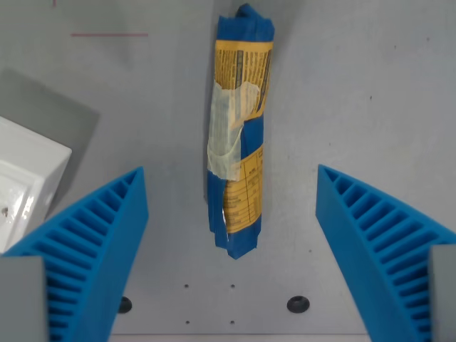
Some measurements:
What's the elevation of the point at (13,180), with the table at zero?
48mm
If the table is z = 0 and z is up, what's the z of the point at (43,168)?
34mm
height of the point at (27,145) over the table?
18mm
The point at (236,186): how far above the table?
33mm
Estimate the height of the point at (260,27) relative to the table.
34mm
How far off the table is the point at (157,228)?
0mm
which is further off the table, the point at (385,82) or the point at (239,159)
the point at (239,159)
